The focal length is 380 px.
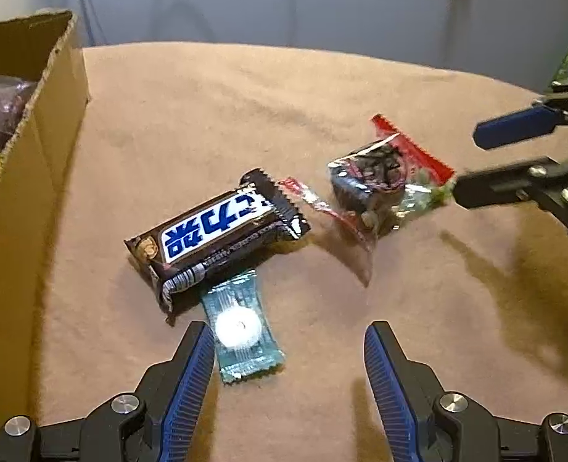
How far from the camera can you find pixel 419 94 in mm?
278

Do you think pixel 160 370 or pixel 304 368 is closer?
pixel 160 370

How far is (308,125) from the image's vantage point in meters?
0.23

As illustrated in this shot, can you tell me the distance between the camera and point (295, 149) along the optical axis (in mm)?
215

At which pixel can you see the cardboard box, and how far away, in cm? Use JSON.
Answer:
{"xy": [6, 217], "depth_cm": 10.6}

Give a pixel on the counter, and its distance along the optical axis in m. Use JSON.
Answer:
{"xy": [513, 290], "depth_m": 0.181}

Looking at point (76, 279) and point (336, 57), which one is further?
point (336, 57)

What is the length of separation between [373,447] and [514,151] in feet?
0.81

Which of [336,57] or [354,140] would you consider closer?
[354,140]

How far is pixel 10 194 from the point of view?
0.11m

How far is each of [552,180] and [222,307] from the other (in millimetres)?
146

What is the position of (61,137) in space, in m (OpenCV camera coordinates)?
(-0.114, -0.048, 0.167)

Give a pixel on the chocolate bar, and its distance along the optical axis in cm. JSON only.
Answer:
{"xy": [216, 235], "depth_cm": 15.2}

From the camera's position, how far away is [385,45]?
702mm

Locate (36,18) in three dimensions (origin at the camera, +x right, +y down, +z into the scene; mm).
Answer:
(-154, -131, 170)

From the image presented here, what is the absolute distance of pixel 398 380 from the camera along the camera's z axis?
0.08m

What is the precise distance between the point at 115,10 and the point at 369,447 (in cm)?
74.1

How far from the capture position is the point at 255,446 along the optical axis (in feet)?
0.40

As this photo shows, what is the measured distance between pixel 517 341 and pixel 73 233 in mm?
227

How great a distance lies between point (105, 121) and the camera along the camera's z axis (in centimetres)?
20.8
